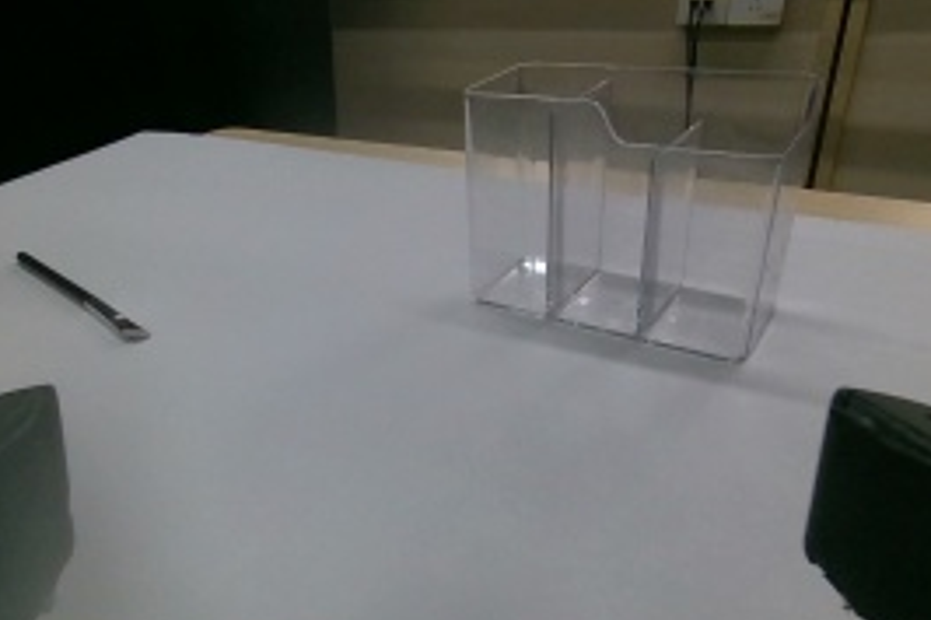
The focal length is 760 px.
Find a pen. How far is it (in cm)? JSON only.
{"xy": [127, 327], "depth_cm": 37.8}
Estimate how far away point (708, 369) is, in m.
0.304
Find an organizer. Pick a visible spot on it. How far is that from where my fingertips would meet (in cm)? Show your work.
Where the fingertips would meet: at (426, 403), depth ≈ 11.2 cm
Organizer: at (638, 162), depth ≈ 28.8 cm
Forward = object depth - fingertip depth = 28.8 - 11.2 = 17.6 cm
Right of the fingertips ≈ 9.5 cm
Down from the fingertips ≈ -8.1 cm
Total distance = sqrt(forward^2 + right^2 + down^2) = sqrt(17.6^2 + 9.5^2 + (-8.1)^2) = 21.6 cm
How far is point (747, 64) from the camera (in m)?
1.370
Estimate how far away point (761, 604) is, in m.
0.206
